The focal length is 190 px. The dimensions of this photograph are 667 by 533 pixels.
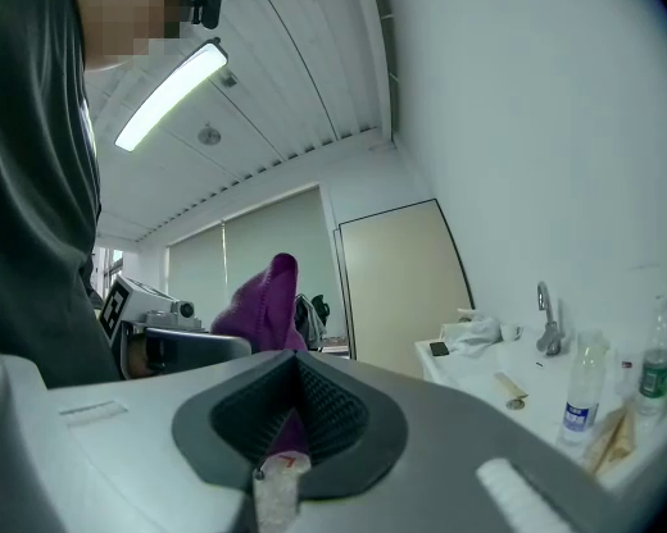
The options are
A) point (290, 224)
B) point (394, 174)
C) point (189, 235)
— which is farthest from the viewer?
point (189, 235)

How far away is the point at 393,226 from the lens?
1704mm

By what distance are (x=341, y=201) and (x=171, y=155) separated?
7.082 ft

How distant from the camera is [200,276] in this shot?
3.000m

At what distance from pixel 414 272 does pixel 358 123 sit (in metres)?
1.808

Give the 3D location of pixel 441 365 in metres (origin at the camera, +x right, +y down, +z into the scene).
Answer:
(0.495, 0.442, 0.790)

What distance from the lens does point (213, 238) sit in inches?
116.77

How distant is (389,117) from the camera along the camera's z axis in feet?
5.616

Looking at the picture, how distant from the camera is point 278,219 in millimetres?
2661

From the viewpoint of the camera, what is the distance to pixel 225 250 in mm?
2883

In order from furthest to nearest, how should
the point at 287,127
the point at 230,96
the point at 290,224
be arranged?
the point at 290,224
the point at 287,127
the point at 230,96

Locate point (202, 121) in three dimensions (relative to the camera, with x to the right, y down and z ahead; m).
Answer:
(-1.249, -1.452, 1.351)

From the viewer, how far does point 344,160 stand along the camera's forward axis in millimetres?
2300

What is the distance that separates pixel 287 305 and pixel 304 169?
2654 millimetres

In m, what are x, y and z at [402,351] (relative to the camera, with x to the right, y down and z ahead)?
(0.528, 0.640, 1.405)

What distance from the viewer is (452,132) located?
98.0 centimetres

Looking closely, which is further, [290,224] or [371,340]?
[290,224]

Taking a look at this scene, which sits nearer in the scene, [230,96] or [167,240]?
[230,96]

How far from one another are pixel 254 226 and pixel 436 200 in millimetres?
2418

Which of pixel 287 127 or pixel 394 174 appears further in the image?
pixel 394 174

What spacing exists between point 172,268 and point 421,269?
438.9 cm

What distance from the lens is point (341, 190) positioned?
2302 millimetres

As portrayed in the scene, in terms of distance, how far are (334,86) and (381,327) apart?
219.4cm
